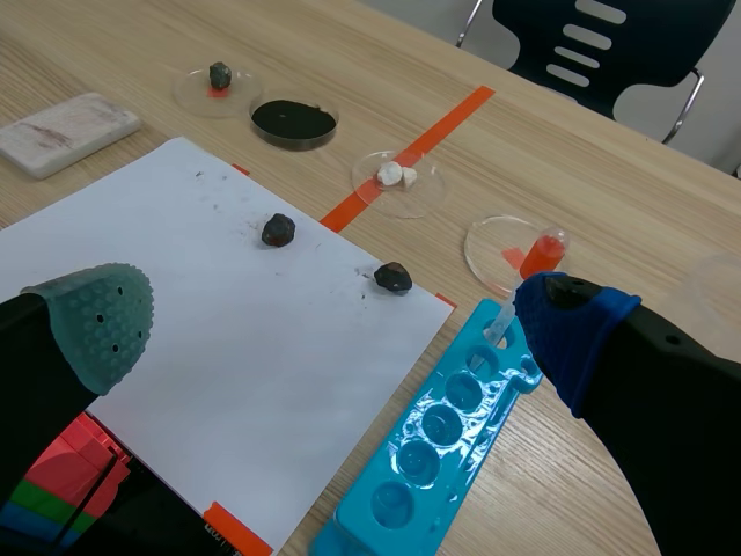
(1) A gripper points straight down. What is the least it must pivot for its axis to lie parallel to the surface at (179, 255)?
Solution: 90 deg
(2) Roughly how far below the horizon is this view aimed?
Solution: 52 deg
